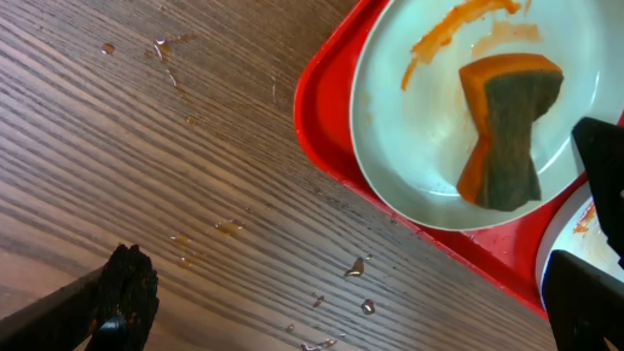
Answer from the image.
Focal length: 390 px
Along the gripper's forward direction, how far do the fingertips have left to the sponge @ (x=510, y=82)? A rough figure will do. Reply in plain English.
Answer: The axial distance from the jaws to the sponge @ (x=510, y=82) is 13 cm.
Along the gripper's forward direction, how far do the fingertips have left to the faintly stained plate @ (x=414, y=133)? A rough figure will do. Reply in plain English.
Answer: The axial distance from the jaws to the faintly stained plate @ (x=414, y=133) is 15 cm.
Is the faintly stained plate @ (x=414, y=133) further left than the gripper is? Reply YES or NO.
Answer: NO
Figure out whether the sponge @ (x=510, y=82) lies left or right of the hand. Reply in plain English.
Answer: Compared with the jaws, the sponge @ (x=510, y=82) is off to the right.
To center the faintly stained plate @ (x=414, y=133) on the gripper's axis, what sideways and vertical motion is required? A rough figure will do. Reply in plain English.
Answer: The alignment correction needed for the faintly stained plate @ (x=414, y=133) in the tool frame is 4 cm to the right and 4 cm down.
